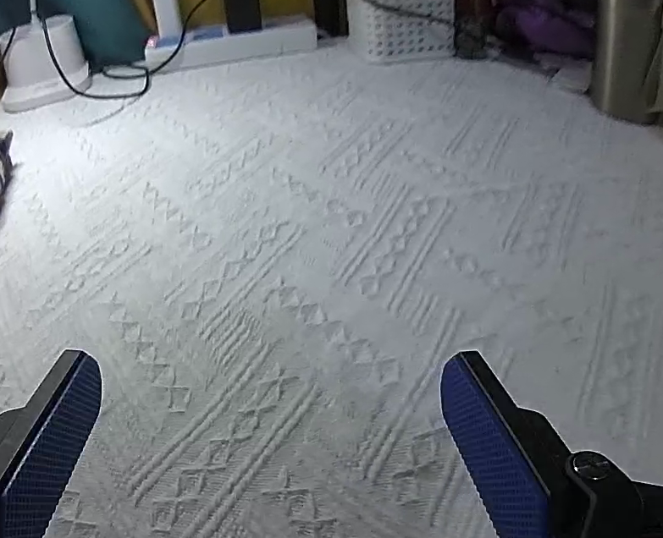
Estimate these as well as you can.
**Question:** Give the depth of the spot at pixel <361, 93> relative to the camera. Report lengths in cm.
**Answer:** 43.3 cm

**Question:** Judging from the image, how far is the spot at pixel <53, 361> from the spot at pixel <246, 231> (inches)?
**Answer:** 5.2 in

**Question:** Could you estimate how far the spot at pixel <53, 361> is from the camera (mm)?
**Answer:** 226 mm

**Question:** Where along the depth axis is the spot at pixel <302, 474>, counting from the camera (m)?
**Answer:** 0.188 m

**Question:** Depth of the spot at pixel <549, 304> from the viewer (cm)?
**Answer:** 24.3 cm

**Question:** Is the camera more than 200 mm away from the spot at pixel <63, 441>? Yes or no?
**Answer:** no

